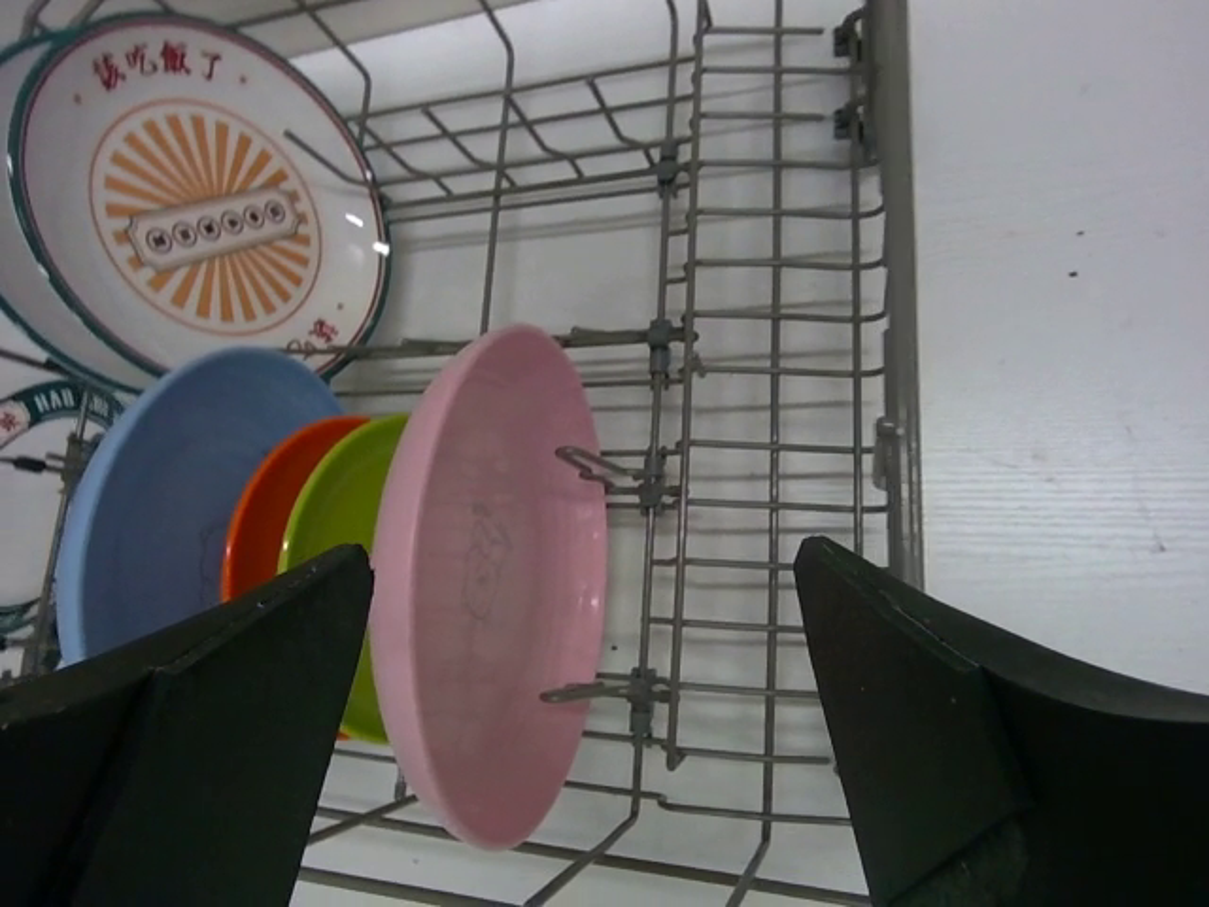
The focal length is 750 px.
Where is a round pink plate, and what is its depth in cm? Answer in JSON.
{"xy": [495, 588], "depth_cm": 30.7}
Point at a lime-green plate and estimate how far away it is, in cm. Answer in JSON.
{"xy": [340, 496], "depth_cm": 29.1}
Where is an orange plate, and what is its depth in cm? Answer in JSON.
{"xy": [267, 513], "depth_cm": 28.7}
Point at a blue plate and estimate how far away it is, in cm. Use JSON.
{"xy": [172, 482], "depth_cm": 28.3}
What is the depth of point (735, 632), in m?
0.389
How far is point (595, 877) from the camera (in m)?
0.388
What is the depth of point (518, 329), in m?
0.271
